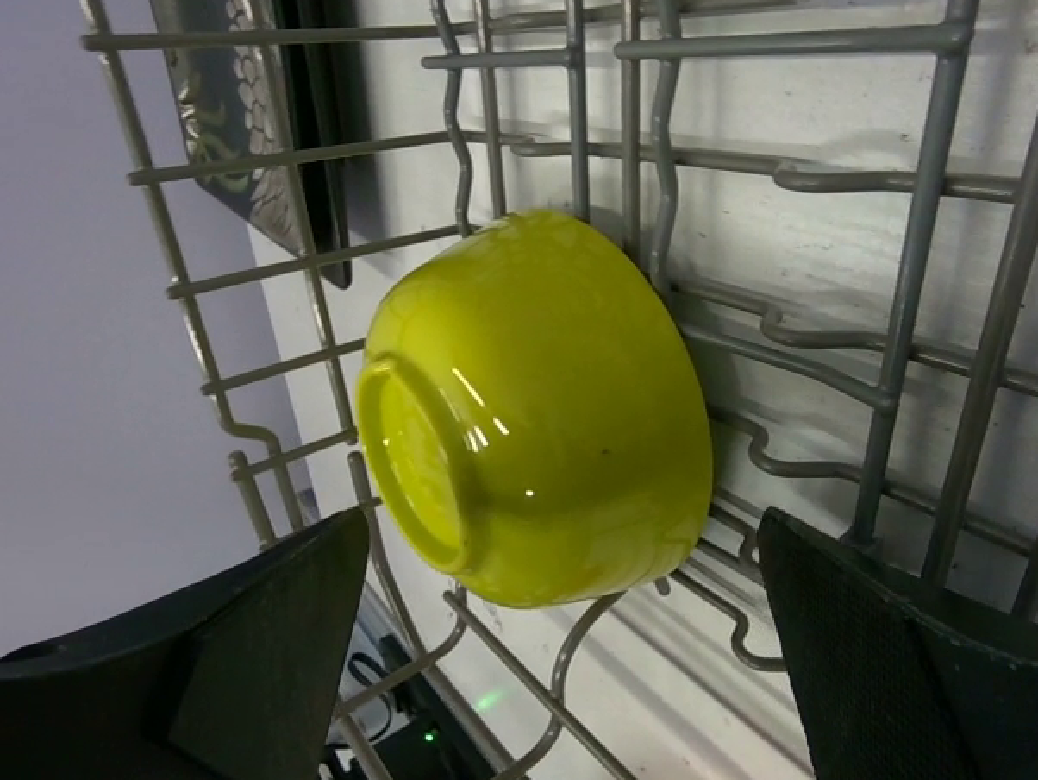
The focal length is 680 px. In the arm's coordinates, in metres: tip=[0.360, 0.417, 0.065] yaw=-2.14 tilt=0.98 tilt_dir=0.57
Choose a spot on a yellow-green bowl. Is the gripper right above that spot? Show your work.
Yellow-green bowl: at (530, 408)
Where the gripper would land: (559, 501)
Gap right in the image ~ -0.006 m
Gap up in the image ~ 0.021 m
Image right, in the arm's axes = (cos(yaw), sin(yaw)) = (cos(-2.14), sin(-2.14)) = (-0.539, -0.842)
Image up, in the arm's axes = (-sin(yaw), cos(yaw)) = (0.842, -0.539)
Move = gap right * image right + gap up * image up = -0.006 * (-0.539, -0.842) + 0.021 * (0.842, -0.539) = (0.021, -0.006) m
Target = tip + move = (0.360, 0.417) + (0.021, -0.006) = (0.381, 0.411) m
Distance to move = sqrt(0.021**2 + (-0.006)**2) = 0.022 m
Lined up (within 0.02 m)? 0.022 >= 0.02, so no
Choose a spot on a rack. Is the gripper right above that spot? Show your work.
Rack: at (1031, 192)
Where the gripper would land: (559, 501)
Gap right in the image ~ 0.057 m
Gap up in the image ~ 0.070 m
Image right, in the arm's axes = (cos(yaw), sin(yaw)) = (cos(-2.14), sin(-2.14)) = (-0.539, -0.842)
Image up, in the arm's axes = (-sin(yaw), cos(yaw)) = (0.842, -0.539)
Move = gap right * image right + gap up * image up = 0.057 * (-0.539, -0.842) + 0.070 * (0.842, -0.539) = (0.028, -0.086) m
Target = tip + move = (0.360, 0.417) + (0.028, -0.086) = (0.388, 0.331) m
Distance to move = sqrt(0.028**2 + (-0.086)**2) = 0.090 m
Lined up (within 0.02 m)? 0.090 >= 0.02, so no
